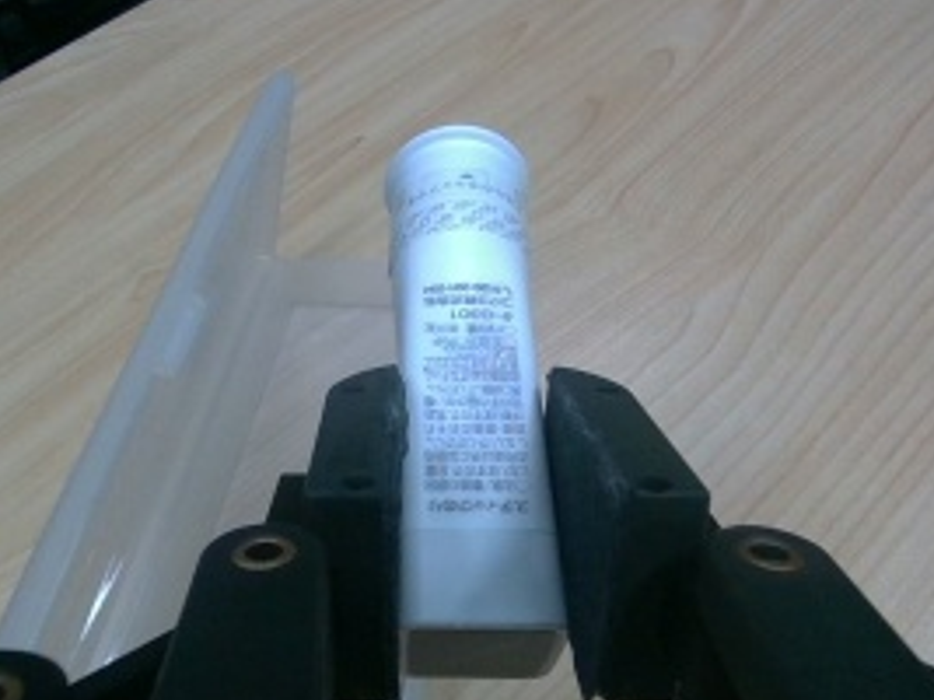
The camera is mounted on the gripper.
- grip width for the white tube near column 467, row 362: 1.8 centimetres
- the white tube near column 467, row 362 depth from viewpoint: 10.6 centimetres
